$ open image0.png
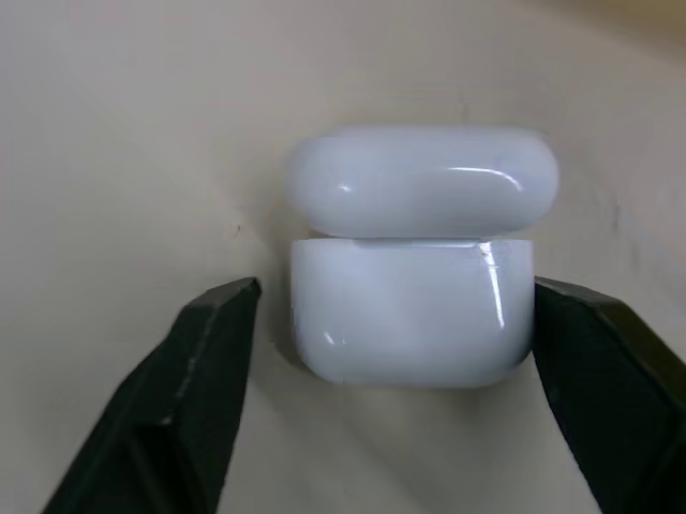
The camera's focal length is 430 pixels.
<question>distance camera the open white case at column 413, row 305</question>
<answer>8.1cm</answer>
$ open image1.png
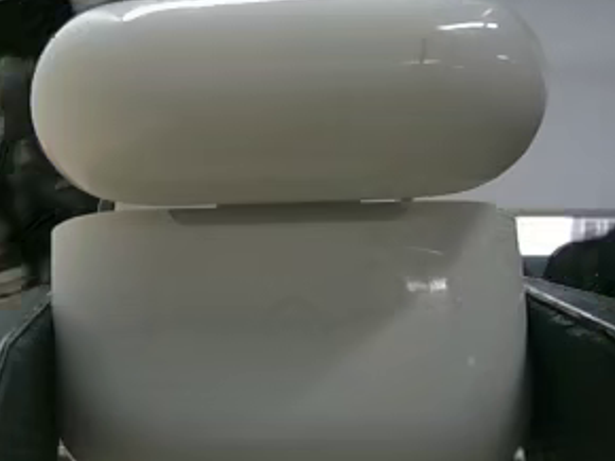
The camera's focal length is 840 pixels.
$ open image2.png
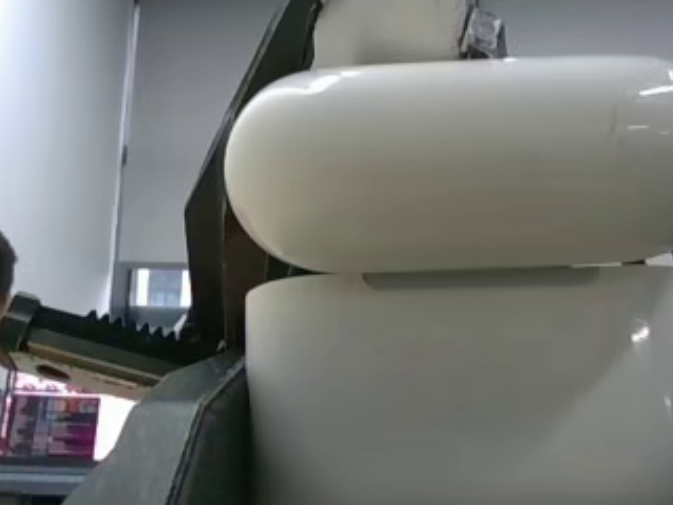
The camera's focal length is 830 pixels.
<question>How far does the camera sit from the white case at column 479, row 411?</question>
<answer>8.3cm</answer>
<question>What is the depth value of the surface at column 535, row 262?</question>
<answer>8.4cm</answer>
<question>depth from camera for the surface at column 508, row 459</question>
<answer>8.2cm</answer>
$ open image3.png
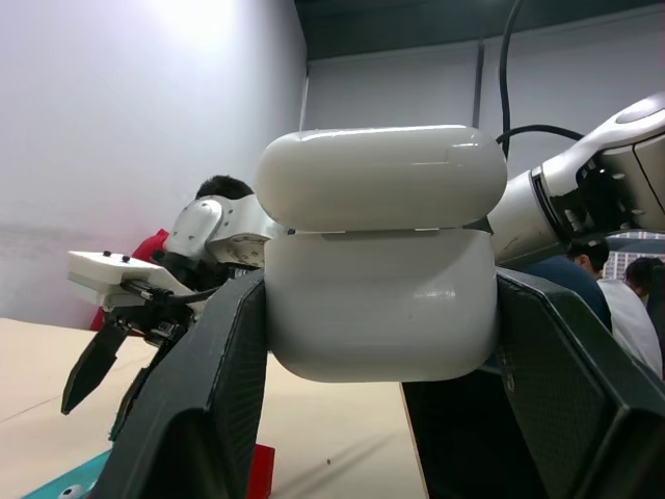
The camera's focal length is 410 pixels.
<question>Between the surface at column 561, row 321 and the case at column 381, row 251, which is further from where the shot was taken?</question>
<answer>the case at column 381, row 251</answer>
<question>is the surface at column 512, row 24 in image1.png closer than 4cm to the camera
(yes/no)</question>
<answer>no</answer>
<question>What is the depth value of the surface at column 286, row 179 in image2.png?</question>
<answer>8.4cm</answer>
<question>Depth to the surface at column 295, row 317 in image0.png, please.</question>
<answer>8.7cm</answer>
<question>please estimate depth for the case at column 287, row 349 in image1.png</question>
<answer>8.7cm</answer>
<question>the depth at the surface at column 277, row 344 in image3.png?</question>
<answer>8.9cm</answer>
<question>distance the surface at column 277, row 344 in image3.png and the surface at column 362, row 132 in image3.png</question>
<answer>4.8cm</answer>
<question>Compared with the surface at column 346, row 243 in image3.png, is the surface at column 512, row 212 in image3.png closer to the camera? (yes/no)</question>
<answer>no</answer>
